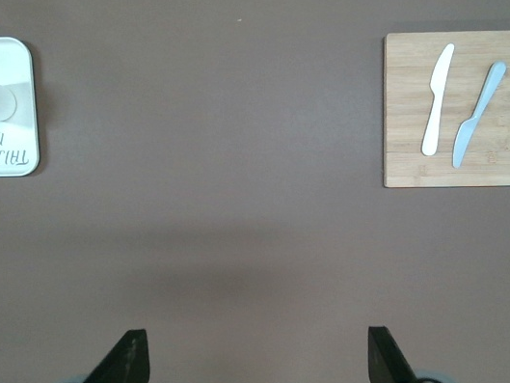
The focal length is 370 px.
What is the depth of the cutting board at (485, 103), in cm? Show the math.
Actual size ~ 23.8 cm
Endpoints: (485, 32), (487, 186)
Apparent size = sqrt((487 - 485)**2 + (186 - 32)**2) = 154 px
Depth = focal length * actual size / apparent size = 370 * 23.8 / 154 = 57.2 cm
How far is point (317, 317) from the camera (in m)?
0.63
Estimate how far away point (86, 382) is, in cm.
11.5
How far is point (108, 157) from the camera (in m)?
0.61
